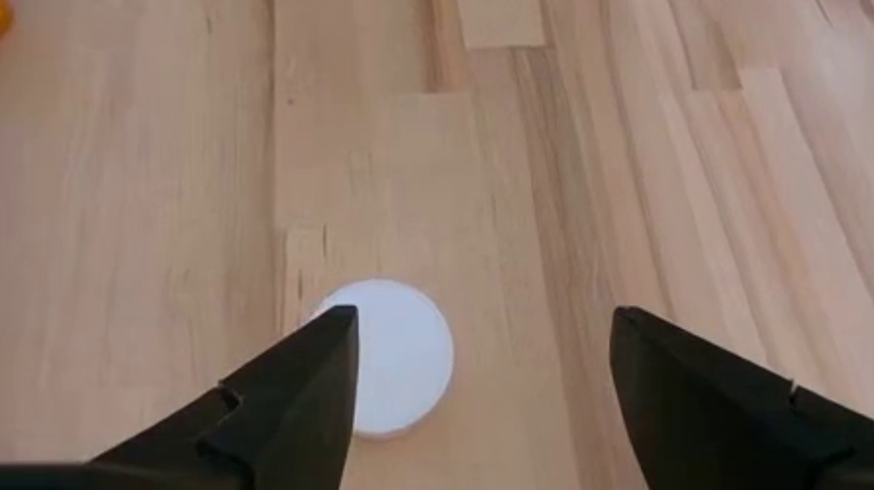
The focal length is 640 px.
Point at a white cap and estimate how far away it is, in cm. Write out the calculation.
Location: (404, 332)
Edge pixels: (369, 280), (416, 422)
Apparent span = sqrt((416 - 369)^2 + (422 - 280)^2) = 150 px
True span: about 4.3 cm
Depth = focal length * true span / apparent span = 640 * 4.3 / 150 = 18.3 cm
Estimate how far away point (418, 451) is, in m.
0.235
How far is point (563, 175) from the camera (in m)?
0.289
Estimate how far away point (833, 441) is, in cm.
6.3
